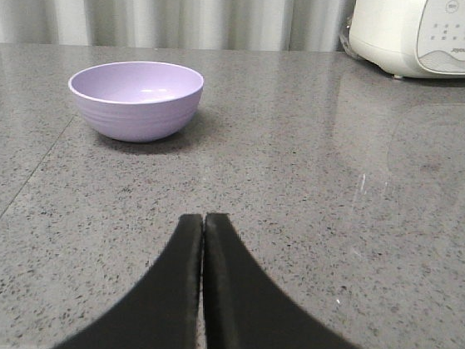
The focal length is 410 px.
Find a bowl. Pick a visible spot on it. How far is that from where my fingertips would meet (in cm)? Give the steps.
Where the fingertips would meet: at (205, 244), depth ≈ 12.0 cm
Bowl: at (123, 104), depth ≈ 35.4 cm
Forward = object depth − fingertip depth = 35.4 − 12.0 = 23.4 cm
Right of the fingertips ≈ -7.0 cm
Down from the fingertips ≈ -6.1 cm
Straight-line distance = √(forward² + right² + down²) = √(23.4² + (-7.0)² + (-6.1)²) = 25.2 cm
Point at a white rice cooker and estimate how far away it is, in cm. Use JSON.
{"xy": [411, 20], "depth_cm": 57.1}
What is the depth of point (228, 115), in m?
0.488
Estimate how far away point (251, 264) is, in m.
0.088
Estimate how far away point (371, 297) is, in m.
0.243
